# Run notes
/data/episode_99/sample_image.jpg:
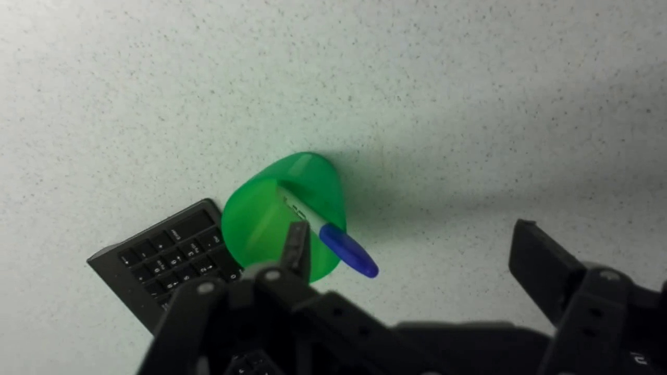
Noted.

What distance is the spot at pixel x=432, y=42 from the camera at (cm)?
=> 25.2
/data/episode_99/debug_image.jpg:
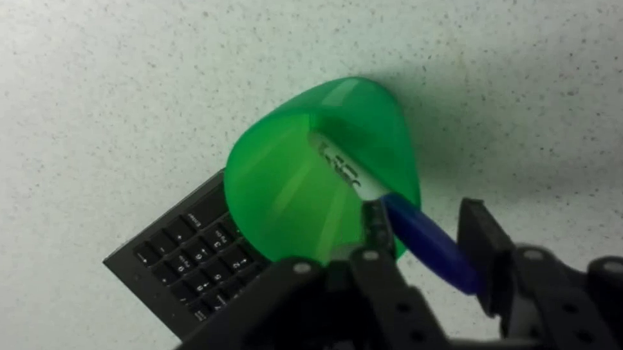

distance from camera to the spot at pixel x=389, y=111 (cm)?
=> 22.1
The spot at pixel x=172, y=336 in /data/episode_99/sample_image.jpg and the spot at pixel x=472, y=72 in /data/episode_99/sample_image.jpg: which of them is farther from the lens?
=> spot at pixel x=472, y=72 in /data/episode_99/sample_image.jpg
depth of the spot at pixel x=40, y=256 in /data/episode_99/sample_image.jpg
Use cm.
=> 38.5
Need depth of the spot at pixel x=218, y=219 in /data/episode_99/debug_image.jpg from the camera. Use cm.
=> 30.9
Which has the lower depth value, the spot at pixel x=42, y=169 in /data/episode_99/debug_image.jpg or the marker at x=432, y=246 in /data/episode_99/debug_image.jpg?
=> marker at x=432, y=246 in /data/episode_99/debug_image.jpg
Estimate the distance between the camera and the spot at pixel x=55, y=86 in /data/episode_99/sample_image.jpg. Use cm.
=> 30.1
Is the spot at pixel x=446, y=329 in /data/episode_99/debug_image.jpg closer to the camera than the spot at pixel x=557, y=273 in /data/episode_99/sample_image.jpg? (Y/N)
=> N
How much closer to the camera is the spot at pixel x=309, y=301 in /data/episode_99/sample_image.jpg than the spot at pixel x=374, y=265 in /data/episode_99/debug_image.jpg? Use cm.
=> 2.5
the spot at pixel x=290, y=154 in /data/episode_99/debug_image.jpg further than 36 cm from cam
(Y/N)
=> N
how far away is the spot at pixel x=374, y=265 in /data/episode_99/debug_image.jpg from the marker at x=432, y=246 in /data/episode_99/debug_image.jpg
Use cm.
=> 4.2
